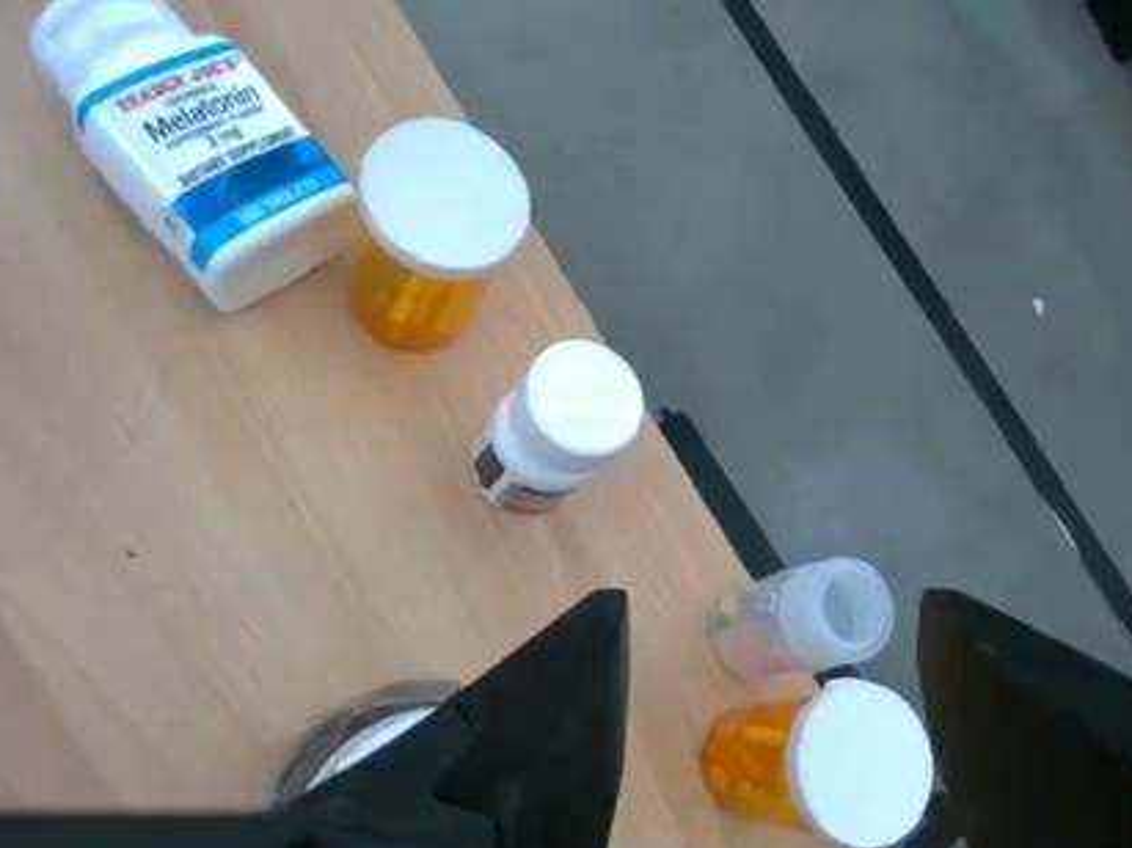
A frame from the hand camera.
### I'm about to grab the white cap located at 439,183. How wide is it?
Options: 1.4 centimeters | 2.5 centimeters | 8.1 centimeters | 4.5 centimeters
4.5 centimeters

